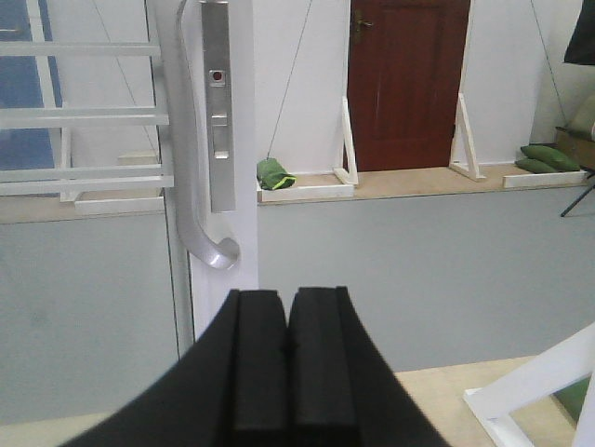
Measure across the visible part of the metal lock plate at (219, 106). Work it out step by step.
Actual span ≈ 2.4 cm
Opposite edges: (206, 107), (230, 106)
Span in the image = √((230 − 206)² + (107 − 106)²) = 24 px
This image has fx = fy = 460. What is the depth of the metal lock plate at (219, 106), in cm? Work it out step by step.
Depth = focal length × actual span ÷ span in the image = 460 × 2.4 ÷ 24 = 46.0 cm
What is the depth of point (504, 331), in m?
1.63
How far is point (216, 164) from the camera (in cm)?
47.1
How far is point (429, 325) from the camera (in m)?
1.66
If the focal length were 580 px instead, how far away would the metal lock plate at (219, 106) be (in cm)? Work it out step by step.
Depth = focal length × actual span ÷ span in the image = 580 × 2.4 ÷ 24 = 58.0 cm
